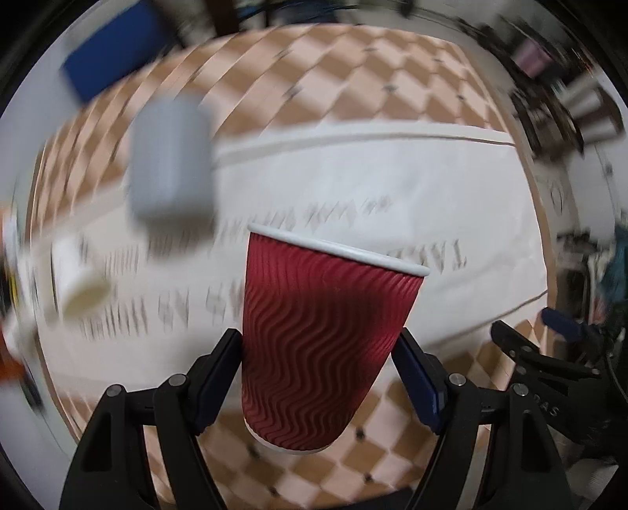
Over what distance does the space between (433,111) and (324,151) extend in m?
0.159

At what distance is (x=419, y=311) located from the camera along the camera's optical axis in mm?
217

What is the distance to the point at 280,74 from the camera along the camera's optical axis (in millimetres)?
218

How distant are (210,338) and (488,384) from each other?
1.081ft

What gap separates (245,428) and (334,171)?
0.275 m

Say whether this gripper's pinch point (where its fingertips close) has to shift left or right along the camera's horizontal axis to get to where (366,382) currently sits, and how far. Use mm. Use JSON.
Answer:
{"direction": "right", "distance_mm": 22}

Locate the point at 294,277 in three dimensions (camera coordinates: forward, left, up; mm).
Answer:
(81, 7, -4)

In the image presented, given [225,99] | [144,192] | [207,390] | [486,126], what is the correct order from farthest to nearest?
[486,126] → [225,99] → [144,192] → [207,390]

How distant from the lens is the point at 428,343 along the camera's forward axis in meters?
0.217

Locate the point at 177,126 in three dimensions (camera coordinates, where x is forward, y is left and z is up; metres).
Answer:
(0.137, 0.104, 0.105)

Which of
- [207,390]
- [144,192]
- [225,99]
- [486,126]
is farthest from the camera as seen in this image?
[486,126]

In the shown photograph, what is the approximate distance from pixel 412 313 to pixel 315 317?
0.551 ft

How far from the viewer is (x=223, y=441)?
20.0 centimetres

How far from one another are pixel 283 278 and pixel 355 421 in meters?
0.207

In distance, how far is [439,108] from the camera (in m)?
0.228

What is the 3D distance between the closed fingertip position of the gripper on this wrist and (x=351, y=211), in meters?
0.125

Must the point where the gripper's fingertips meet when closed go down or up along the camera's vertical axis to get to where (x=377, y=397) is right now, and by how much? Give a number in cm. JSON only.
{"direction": "down", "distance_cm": 9.8}

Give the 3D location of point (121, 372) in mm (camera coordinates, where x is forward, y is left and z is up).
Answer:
(195, 231, -126)

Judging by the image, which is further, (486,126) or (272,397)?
(486,126)

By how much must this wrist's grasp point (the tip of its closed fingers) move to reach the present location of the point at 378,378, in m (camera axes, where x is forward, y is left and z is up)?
(0.082, -0.062, -0.075)

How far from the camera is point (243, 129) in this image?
0.698ft

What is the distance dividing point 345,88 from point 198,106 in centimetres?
16.7

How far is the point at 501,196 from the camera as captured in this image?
229 millimetres

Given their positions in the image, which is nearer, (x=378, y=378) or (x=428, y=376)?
(x=428, y=376)

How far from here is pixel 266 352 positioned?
0.090 meters

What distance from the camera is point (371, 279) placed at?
7.7 centimetres

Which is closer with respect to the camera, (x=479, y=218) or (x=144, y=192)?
(x=144, y=192)
